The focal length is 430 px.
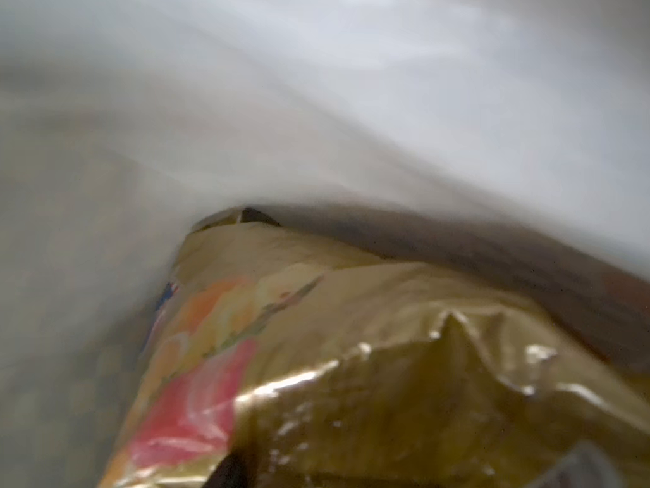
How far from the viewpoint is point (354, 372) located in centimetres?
7.8

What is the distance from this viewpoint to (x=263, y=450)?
8.3 centimetres

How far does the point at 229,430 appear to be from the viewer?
85 millimetres

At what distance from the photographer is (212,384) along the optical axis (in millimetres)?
93

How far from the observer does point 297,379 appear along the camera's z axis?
3.14 inches

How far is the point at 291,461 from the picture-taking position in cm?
8.4

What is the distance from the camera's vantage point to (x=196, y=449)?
0.089 meters

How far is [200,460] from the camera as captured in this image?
0.089m

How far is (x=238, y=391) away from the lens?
0.084 m
